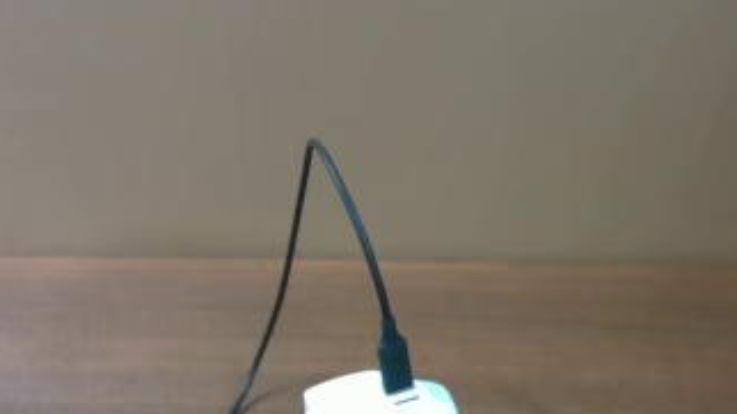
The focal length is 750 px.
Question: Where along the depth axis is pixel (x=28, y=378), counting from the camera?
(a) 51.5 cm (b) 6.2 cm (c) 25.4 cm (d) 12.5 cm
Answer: a

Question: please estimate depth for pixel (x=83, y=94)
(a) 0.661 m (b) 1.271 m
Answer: a

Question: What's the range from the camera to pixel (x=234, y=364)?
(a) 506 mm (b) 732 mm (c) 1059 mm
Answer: a

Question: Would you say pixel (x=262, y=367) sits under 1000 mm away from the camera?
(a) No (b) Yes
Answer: b

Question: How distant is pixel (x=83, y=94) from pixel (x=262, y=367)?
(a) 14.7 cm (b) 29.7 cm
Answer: b

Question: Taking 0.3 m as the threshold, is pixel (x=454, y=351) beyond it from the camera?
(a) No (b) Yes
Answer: b

